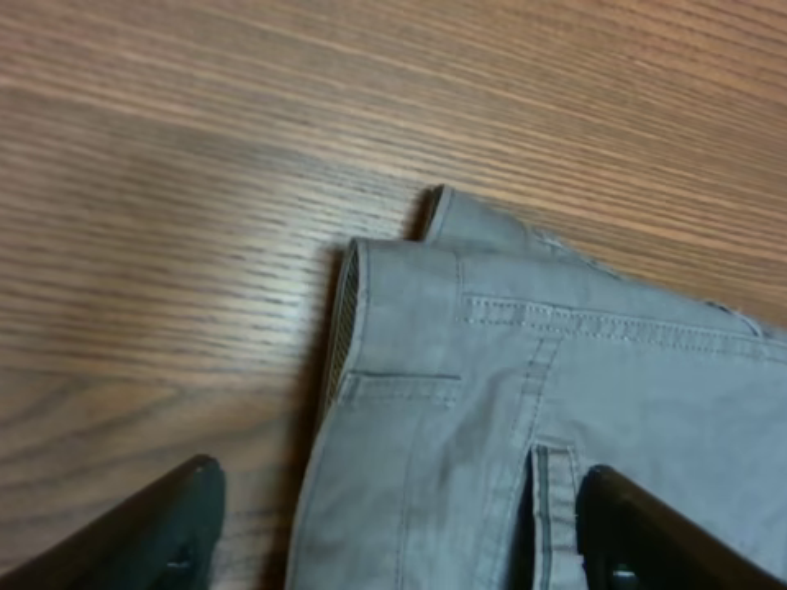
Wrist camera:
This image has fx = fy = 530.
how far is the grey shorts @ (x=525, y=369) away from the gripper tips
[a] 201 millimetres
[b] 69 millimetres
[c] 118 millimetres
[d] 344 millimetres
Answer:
c
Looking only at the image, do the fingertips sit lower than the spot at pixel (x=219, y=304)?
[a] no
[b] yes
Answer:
b
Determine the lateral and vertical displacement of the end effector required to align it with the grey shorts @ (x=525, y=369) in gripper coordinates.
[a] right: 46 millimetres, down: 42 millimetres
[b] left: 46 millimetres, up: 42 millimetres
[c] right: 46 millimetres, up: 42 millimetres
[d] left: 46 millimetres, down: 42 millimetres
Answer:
a
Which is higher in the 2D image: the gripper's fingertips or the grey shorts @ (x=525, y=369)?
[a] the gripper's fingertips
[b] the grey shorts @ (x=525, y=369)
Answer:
b
